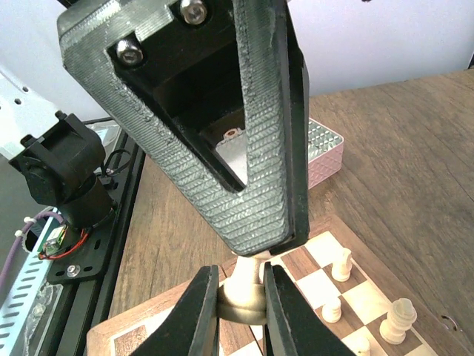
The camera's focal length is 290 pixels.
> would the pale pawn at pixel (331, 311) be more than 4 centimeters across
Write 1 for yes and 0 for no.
0
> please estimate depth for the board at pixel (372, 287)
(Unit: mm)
266
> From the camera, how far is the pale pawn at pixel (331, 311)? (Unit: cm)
24.2
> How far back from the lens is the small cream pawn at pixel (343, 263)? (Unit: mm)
256
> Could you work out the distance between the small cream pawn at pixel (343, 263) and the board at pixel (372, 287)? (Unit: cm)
4.1
